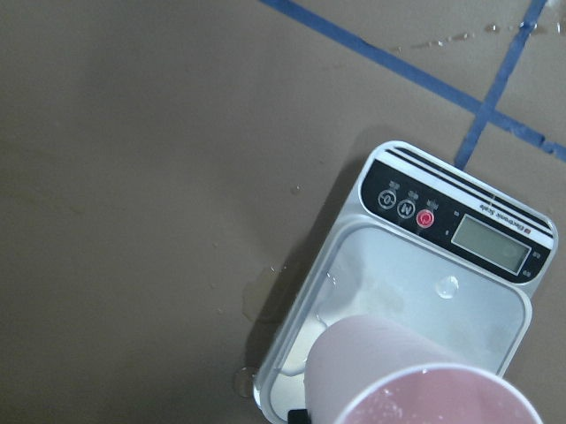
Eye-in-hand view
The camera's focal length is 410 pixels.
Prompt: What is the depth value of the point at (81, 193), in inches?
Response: 11.0 in, roughly.

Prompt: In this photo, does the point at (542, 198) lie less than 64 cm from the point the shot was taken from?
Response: yes

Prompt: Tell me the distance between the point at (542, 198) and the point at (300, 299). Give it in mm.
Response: Estimated: 193 mm.

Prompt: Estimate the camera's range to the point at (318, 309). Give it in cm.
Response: Roughly 26.2 cm.

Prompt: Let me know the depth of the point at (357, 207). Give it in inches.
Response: Roughly 10.7 in.

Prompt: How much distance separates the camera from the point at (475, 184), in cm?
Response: Depth: 27.5 cm.

